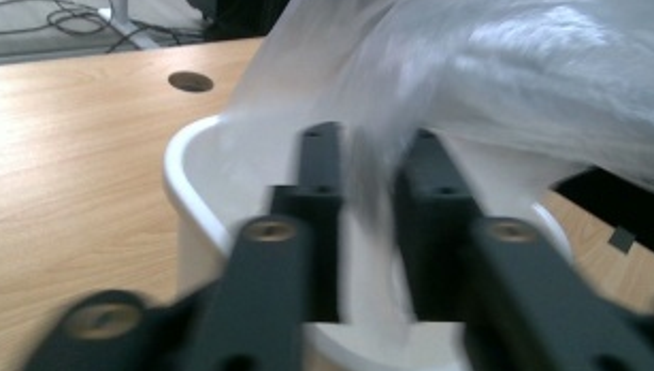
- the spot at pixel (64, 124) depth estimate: 39.8 cm
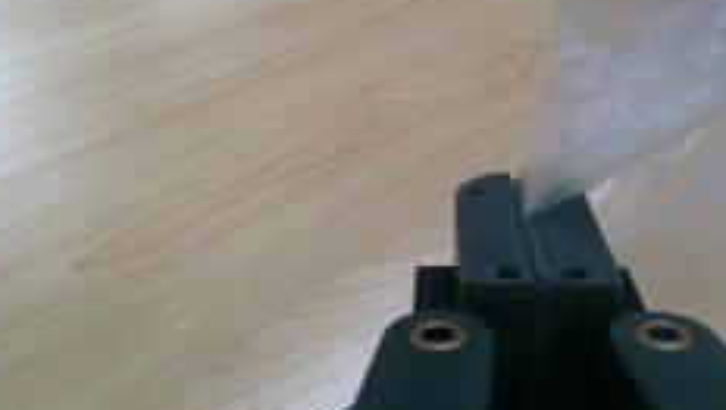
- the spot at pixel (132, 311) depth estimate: 21.2 cm
